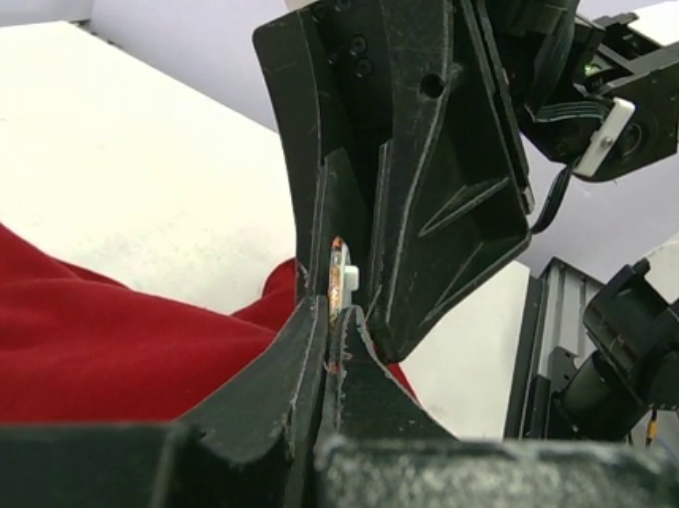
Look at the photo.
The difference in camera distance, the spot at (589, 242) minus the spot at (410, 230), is 0.61m.
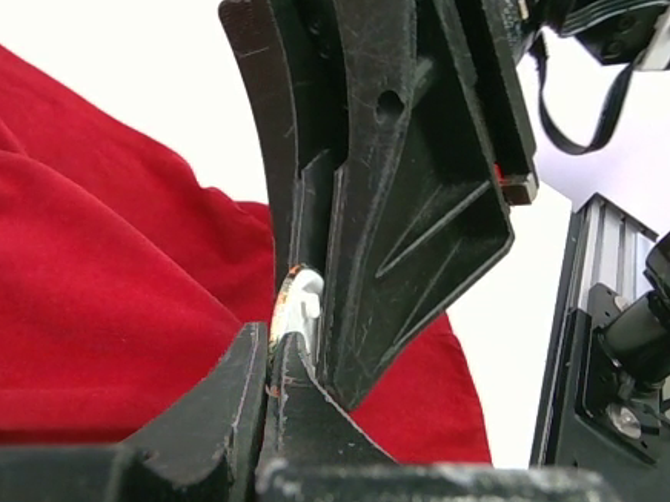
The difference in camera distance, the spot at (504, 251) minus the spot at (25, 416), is -0.08m.
